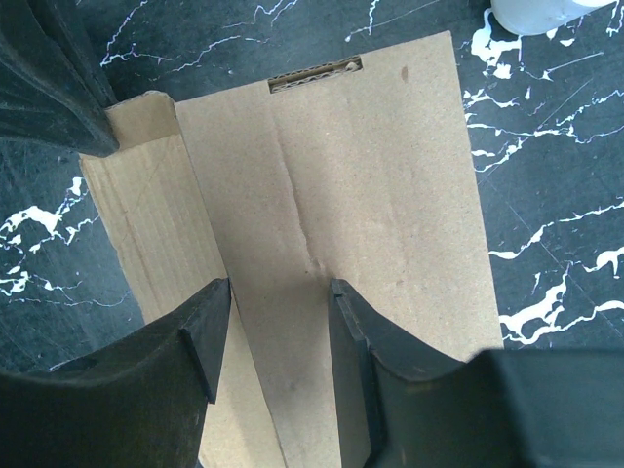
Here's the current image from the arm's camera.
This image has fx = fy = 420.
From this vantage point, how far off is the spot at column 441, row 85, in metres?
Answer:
0.136 metres
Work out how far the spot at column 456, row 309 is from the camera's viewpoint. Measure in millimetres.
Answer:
153 millimetres
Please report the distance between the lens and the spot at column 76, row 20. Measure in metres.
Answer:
0.124 metres
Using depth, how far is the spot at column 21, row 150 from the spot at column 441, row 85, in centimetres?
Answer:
17.0 centimetres
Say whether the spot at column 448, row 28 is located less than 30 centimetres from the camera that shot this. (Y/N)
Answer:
Y
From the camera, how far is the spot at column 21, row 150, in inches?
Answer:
6.9 inches
